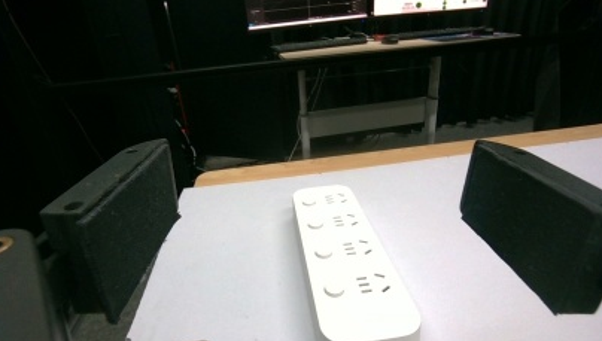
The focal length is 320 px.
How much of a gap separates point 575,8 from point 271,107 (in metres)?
1.58

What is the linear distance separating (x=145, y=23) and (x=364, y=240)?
4.577ft

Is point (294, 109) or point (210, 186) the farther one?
point (294, 109)

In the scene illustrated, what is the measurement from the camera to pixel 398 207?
1.338ft

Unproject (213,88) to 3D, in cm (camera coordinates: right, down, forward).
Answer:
(-56.3, -52.8, 207.1)

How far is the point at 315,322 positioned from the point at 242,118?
79.54 inches

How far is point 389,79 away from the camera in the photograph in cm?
227.6

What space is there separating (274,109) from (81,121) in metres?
1.17

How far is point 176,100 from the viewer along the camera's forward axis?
2024 mm

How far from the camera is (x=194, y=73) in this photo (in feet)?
3.47

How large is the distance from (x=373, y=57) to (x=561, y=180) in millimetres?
1248

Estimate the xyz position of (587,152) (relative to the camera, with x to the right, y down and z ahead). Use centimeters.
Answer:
(45.5, -2.8, 51.7)

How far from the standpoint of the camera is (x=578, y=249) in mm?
64

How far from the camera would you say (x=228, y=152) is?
7.403 feet

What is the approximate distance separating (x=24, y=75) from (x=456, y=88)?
8.281 feet

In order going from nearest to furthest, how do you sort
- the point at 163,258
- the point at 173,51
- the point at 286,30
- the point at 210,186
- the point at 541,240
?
the point at 541,240 → the point at 163,258 → the point at 210,186 → the point at 286,30 → the point at 173,51

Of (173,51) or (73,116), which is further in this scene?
(173,51)

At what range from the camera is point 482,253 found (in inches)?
12.63

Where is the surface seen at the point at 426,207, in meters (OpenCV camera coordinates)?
(0.156, 0.046, 0.403)

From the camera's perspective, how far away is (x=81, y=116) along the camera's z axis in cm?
118.5

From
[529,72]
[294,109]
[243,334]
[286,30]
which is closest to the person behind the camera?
[243,334]

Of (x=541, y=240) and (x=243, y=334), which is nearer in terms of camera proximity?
(x=541, y=240)

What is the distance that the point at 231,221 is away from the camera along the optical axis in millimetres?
396
